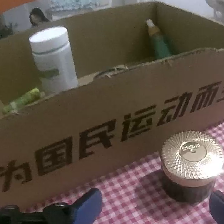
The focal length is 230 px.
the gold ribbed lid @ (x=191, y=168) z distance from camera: 17 centimeters
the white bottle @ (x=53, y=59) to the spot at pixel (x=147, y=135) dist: 15 centimeters
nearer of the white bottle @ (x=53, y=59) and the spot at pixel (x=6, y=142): the spot at pixel (x=6, y=142)
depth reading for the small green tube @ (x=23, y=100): 34 centimeters
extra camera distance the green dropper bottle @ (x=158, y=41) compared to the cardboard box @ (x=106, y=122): 17 centimeters
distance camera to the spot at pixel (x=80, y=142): 19 centimeters
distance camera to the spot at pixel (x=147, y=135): 22 centimeters
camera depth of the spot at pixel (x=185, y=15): 30 centimeters
